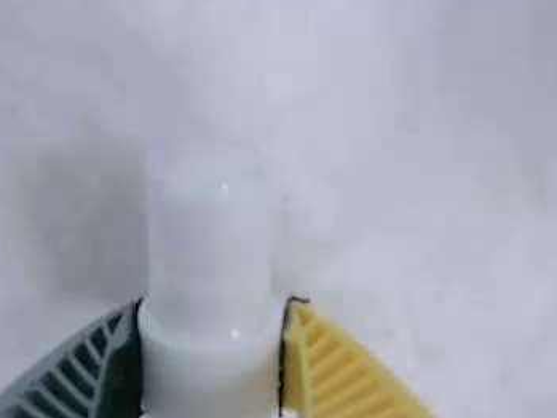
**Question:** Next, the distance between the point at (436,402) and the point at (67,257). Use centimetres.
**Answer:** Roughly 7.5 cm.

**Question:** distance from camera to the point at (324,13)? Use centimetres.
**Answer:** The depth is 12.5 cm.

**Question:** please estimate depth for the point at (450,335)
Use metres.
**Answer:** It's 0.139 m away.

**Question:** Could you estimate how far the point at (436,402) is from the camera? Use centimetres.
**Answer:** About 14.2 cm from the camera.

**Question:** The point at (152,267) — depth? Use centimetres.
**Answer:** Maybe 11.3 cm.

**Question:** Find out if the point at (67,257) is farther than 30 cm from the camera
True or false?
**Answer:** False.

